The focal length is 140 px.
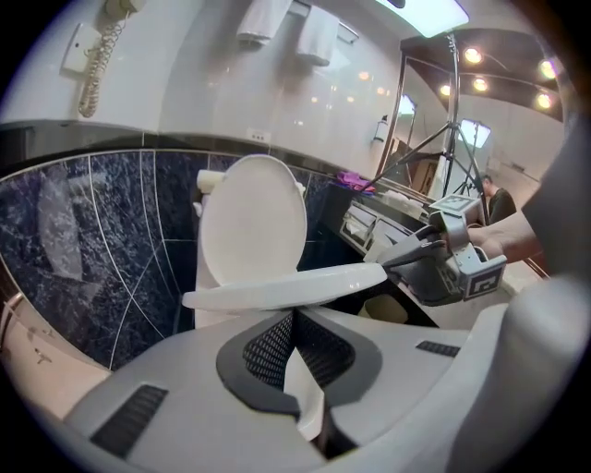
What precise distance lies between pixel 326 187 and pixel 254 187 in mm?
447

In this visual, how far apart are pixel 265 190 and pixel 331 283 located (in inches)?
15.30

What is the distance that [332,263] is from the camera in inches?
42.07

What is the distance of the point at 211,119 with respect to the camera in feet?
1.281

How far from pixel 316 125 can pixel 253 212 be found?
49.6 centimetres

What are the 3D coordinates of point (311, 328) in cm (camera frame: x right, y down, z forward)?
(1.3, 6.2, 8.2)

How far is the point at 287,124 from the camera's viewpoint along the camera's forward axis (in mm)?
497

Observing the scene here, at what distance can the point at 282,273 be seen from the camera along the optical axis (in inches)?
20.61

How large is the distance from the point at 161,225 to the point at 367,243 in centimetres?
90.0

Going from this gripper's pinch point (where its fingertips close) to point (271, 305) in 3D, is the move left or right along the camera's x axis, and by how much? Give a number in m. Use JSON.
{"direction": "left", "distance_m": 0.022}

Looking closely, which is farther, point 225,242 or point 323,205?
point 323,205

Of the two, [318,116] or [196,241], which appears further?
[196,241]

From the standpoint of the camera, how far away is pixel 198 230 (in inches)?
23.09

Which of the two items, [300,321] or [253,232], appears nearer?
[300,321]

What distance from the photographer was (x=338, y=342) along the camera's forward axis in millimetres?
61

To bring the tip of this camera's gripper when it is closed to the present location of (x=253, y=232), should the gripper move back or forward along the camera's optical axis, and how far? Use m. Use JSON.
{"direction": "forward", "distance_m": 0.335}

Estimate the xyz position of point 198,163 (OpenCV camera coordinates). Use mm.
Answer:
(-368, -279, 456)

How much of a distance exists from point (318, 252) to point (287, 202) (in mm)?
570

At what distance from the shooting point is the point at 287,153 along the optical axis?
1.847 feet

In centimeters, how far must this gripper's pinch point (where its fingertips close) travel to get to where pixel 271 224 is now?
37.0

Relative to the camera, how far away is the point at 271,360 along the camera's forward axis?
0.239ft

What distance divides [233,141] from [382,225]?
64.6cm

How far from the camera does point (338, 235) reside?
2.177 feet

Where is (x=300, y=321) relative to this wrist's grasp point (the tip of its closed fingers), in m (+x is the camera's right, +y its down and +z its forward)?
(-0.001, 0.011, -0.016)

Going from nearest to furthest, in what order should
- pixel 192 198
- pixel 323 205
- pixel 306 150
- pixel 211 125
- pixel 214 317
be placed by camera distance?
1. pixel 214 317
2. pixel 211 125
3. pixel 192 198
4. pixel 306 150
5. pixel 323 205

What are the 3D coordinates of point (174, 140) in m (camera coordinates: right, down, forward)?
(-0.443, -0.355, 0.372)

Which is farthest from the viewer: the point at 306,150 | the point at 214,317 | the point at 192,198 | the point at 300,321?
the point at 306,150
